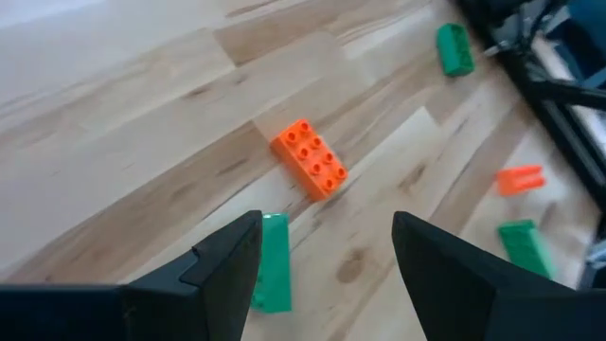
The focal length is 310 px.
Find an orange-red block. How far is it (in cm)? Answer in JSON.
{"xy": [318, 170], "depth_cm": 24.6}
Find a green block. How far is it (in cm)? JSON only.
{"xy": [453, 41], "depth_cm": 37.4}
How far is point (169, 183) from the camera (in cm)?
21.5
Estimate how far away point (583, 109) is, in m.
0.498
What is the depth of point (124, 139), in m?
0.209
